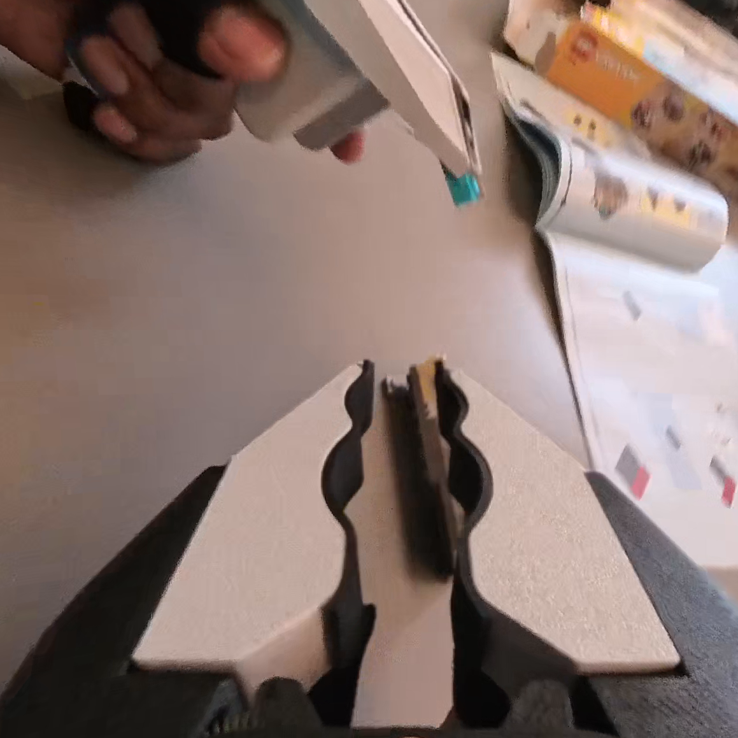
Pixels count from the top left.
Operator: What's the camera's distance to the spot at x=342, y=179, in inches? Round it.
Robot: I'd say 11 inches.
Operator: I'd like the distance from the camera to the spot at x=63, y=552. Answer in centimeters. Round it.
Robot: 15 centimeters from the camera.
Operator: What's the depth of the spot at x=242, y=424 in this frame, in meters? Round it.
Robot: Estimated at 0.19 meters.
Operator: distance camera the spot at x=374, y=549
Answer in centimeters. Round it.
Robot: Close to 18 centimeters.
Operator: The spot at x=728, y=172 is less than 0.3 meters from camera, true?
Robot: No.
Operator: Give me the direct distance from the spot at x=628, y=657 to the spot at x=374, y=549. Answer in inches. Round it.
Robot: ~5 inches
